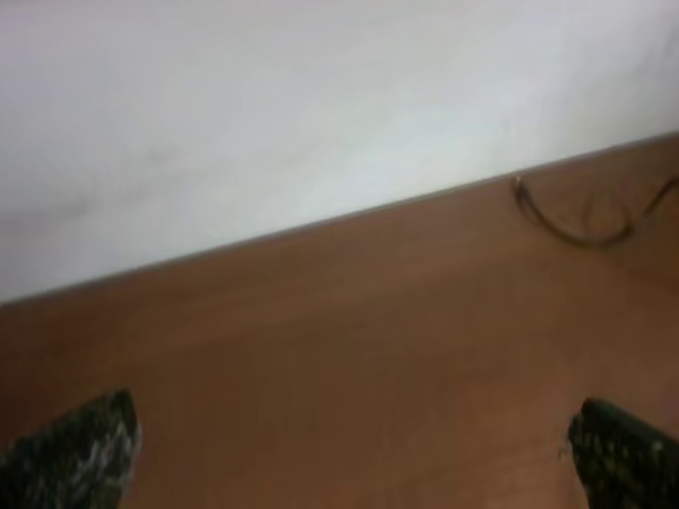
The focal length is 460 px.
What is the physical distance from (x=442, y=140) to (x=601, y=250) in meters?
0.26

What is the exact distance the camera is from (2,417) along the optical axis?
55.2 cm

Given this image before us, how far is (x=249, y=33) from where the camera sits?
0.47 meters

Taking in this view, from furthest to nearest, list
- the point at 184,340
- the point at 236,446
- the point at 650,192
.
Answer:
the point at 650,192 → the point at 184,340 → the point at 236,446

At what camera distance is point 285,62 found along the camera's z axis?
50.4cm

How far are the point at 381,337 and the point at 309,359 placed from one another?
9.0 cm

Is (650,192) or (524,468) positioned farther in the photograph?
(650,192)

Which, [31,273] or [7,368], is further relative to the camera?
[31,273]

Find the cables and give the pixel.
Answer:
(576,242)

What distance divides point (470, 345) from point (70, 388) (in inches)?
18.96

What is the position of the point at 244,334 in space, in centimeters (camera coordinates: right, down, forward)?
(-11.8, 10.0, 58.1)

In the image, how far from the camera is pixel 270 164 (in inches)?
23.76

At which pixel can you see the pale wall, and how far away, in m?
[265, 115], 0.547 m

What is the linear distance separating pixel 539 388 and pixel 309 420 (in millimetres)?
255

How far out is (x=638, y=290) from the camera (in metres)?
0.55

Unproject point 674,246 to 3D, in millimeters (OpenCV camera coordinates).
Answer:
(444, -10, 581)

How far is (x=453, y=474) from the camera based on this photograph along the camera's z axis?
1.477ft

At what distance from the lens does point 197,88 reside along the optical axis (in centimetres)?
50.4

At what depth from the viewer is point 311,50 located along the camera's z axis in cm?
49.9
